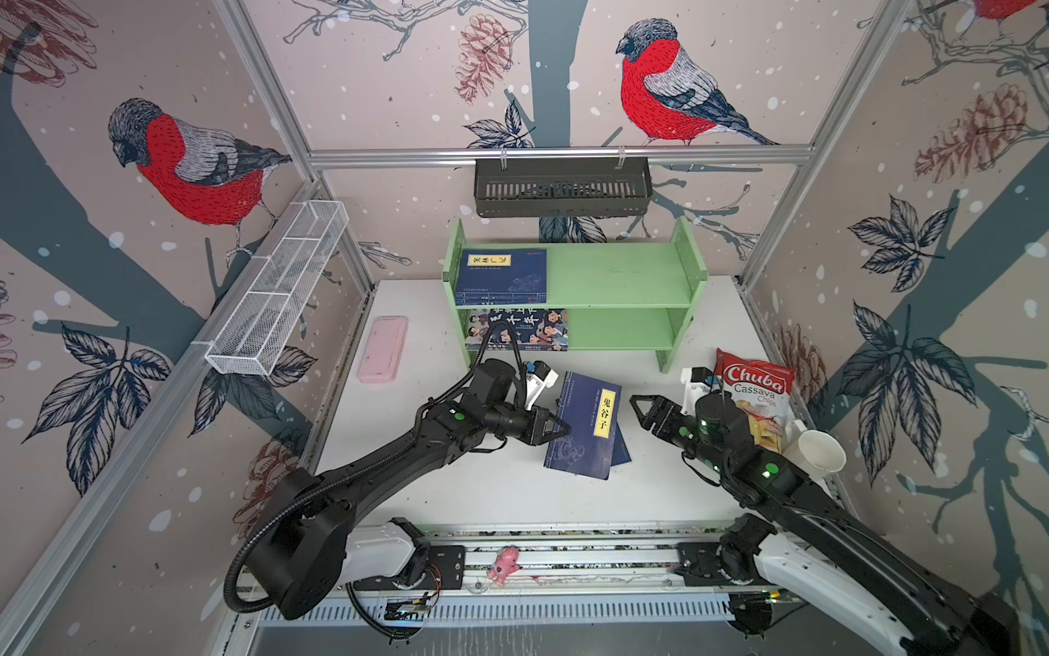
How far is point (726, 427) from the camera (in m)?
0.56
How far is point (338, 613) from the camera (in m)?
0.71
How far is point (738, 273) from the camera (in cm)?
124.4
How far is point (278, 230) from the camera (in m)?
0.84
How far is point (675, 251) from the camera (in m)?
0.91
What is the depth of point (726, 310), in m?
1.16
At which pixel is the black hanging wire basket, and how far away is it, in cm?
(517, 188), 107.7 cm
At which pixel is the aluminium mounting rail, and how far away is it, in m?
(633, 561), 0.760 m
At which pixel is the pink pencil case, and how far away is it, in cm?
(386, 337), 107.1 cm
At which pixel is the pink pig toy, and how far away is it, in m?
(507, 563), 0.733 m
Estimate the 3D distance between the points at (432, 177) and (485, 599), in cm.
93.0
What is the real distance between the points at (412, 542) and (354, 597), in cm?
20.2
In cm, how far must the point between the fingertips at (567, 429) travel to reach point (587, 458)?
6.4
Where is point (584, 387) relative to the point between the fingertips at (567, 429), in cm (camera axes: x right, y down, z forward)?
3.4, -7.9, 0.9
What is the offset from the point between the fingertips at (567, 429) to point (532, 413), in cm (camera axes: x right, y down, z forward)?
-6.8, -4.9, -6.6
